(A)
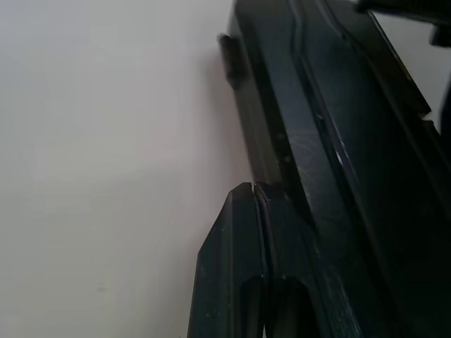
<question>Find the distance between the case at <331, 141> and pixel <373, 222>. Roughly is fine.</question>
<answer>28 millimetres</answer>
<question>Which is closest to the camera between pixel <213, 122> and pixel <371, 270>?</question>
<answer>Pixel <371, 270></answer>
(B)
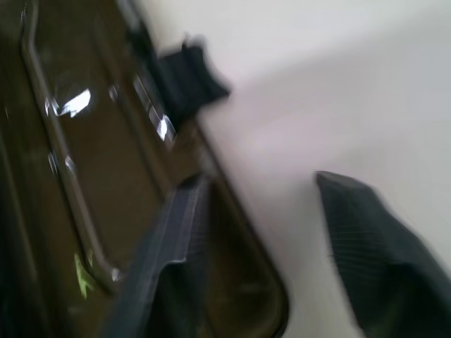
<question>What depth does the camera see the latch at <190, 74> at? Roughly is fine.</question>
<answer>109 millimetres</answer>
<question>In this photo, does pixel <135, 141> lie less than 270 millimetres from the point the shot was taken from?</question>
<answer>Yes</answer>
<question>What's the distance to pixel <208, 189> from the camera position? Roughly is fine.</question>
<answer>100 millimetres</answer>
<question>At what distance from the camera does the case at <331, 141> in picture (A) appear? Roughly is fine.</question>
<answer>91 millimetres</answer>
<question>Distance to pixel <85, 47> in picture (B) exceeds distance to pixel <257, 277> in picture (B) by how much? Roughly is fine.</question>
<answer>49 millimetres</answer>
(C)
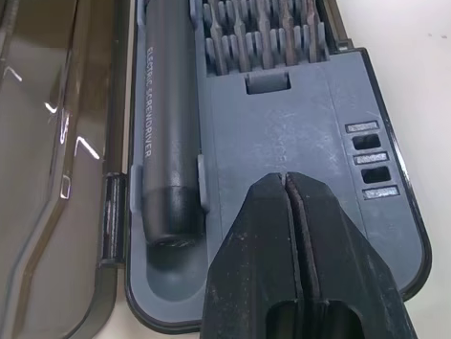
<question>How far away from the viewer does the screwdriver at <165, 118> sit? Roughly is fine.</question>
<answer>110 millimetres</answer>
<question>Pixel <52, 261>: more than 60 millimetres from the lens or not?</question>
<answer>Yes</answer>
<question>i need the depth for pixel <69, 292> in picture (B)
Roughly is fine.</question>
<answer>99 millimetres</answer>
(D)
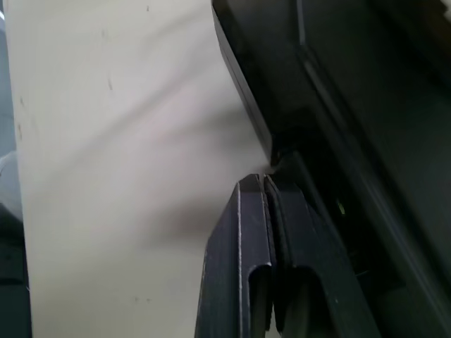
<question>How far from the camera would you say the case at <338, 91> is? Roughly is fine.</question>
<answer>82 millimetres</answer>
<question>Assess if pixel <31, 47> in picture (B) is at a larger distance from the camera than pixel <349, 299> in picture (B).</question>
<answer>Yes</answer>
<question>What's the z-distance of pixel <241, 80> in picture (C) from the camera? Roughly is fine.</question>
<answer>123 millimetres</answer>
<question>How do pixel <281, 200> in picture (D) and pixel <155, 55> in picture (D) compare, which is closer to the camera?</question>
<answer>Pixel <281, 200> in picture (D)</answer>
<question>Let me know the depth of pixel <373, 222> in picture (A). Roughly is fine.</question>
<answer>80 millimetres</answer>
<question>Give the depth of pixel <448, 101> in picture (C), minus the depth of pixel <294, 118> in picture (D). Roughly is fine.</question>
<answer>42 millimetres</answer>
